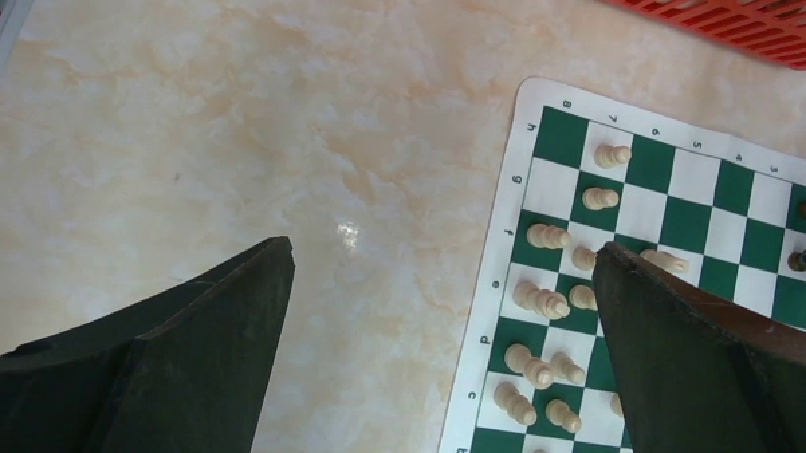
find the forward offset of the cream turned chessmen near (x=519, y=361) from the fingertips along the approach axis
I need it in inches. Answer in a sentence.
Along where the gripper points, the separation between its tips and the cream turned chessmen near (x=519, y=361) is 2.1 in.
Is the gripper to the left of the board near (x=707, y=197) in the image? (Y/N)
Y.
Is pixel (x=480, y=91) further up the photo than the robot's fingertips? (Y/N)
Y.
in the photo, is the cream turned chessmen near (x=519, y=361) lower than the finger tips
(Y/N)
Y.
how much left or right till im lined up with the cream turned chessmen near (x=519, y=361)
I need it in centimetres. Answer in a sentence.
To line the gripper up with the cream turned chessmen near (x=519, y=361), it needs to move 5.3 cm to the right.
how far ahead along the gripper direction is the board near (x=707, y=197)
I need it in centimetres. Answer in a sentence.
Only counting the approach direction, the board near (x=707, y=197) is forward of the fingertip plane by 17.0 cm.
